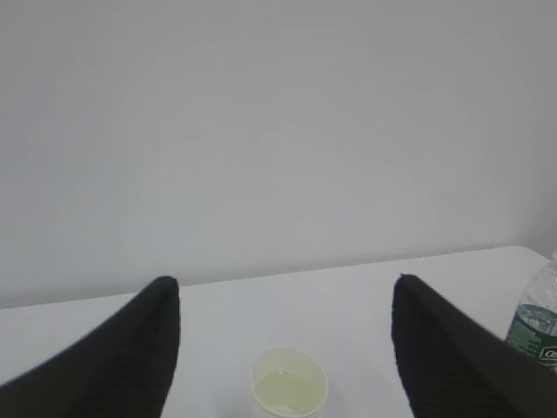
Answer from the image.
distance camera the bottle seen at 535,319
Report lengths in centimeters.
47.8 centimeters

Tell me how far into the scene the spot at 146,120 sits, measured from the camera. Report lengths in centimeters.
51.6 centimeters

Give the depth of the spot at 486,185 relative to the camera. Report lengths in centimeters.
75.7 centimeters

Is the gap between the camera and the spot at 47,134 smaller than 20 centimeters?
no

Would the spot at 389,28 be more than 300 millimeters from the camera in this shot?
yes

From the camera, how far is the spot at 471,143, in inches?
27.5 inches

